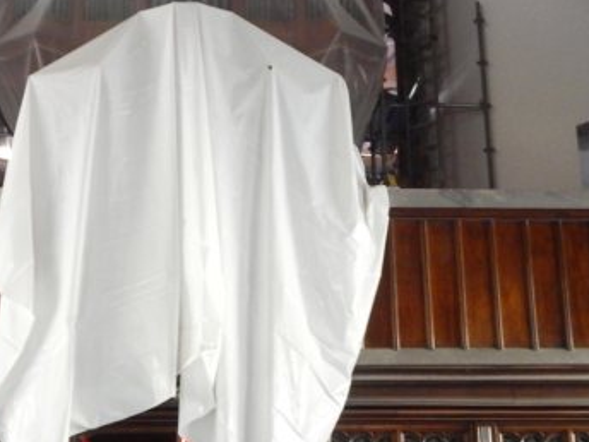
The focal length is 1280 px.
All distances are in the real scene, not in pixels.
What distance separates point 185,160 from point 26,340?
728 millimetres

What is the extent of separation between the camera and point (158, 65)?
161 inches

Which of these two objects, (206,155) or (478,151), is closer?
(206,155)

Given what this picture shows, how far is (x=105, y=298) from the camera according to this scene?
3.81 metres

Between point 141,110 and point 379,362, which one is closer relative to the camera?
point 141,110

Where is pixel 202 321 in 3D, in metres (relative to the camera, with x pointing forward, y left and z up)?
(3.81, 0.27, -0.30)

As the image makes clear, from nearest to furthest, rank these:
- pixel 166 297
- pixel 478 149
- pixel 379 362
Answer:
pixel 166 297
pixel 379 362
pixel 478 149

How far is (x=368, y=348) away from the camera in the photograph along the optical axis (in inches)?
268

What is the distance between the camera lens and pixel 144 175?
13.0 feet

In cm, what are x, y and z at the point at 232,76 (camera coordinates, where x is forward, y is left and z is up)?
(410, 20, 46)

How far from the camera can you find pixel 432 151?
903cm

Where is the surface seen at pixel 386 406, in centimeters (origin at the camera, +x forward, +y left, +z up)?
(703, -49, -100)

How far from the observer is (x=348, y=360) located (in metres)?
3.93

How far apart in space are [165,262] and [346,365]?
0.63 m

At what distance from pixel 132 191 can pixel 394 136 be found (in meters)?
5.50

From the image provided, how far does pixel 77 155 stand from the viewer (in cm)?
396

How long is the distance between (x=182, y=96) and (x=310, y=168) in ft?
1.53

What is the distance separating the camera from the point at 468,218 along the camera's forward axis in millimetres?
7130

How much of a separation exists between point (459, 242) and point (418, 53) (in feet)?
8.25

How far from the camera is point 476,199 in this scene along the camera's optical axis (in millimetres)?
7126

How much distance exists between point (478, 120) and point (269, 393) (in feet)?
17.4

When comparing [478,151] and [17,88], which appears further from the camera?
[478,151]

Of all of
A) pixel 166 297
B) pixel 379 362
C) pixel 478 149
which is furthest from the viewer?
pixel 478 149
